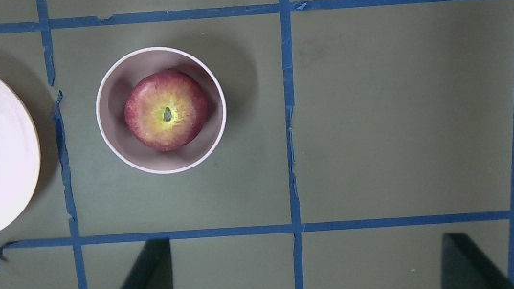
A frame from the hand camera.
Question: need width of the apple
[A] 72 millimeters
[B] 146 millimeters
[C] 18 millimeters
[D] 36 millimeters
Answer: A

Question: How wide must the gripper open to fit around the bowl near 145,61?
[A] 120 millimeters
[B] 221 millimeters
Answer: A

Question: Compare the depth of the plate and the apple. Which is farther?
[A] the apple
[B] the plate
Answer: B

